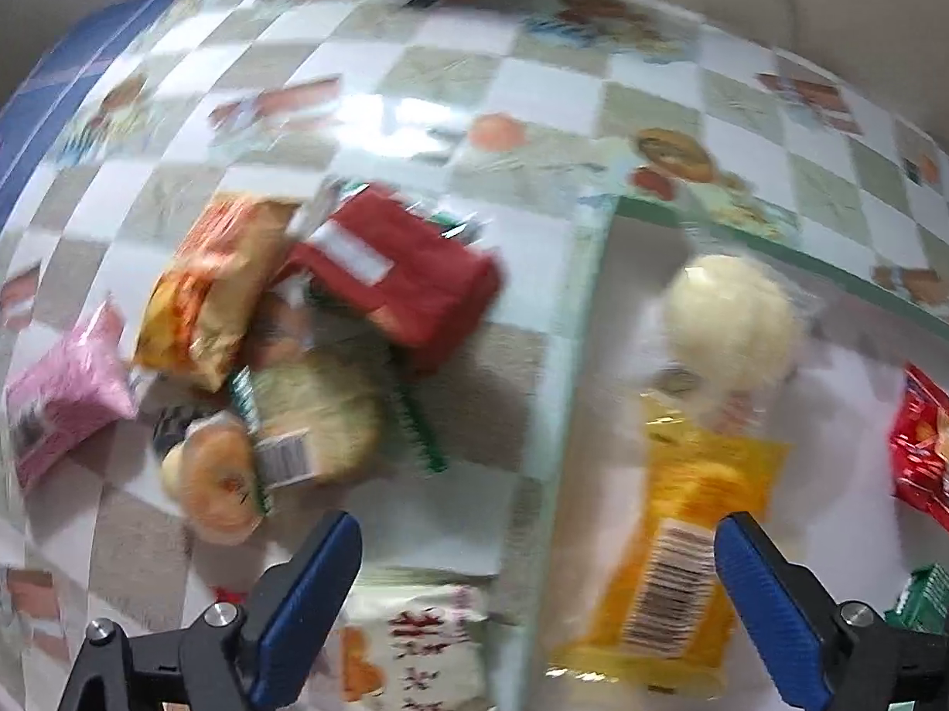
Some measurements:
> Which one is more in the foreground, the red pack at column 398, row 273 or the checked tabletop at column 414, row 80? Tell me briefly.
The red pack is nearer the lens.
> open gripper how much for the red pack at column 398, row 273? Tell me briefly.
Probably around 4.0 cm.
